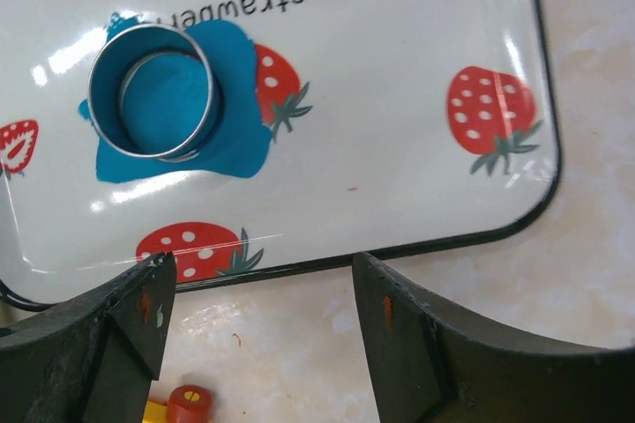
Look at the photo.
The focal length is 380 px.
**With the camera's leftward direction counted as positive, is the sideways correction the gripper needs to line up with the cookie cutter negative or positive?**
Positive

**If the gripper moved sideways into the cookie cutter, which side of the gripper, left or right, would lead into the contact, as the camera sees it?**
Left

